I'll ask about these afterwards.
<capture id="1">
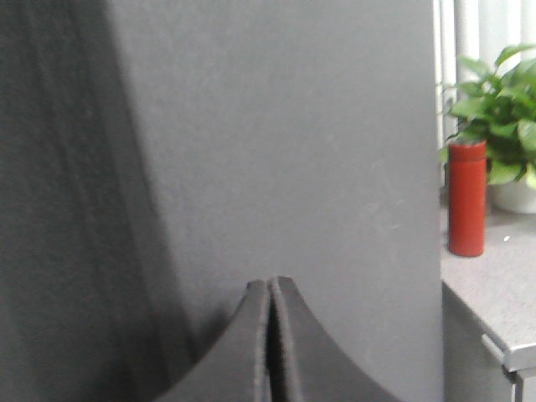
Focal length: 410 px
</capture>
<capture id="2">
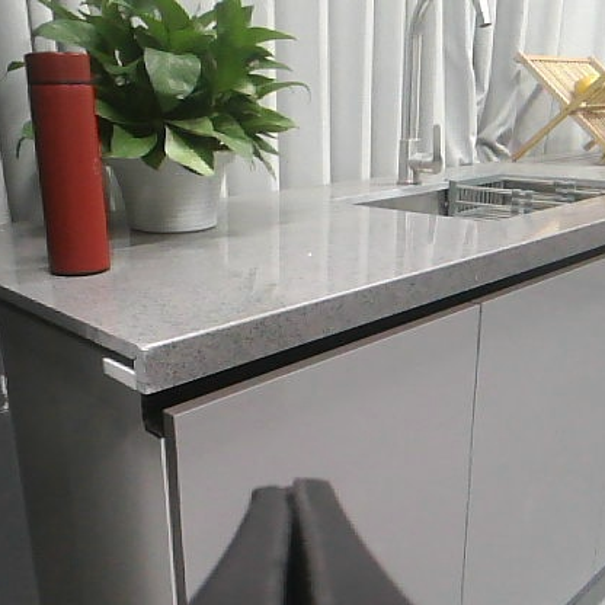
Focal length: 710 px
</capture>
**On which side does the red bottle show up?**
Left.

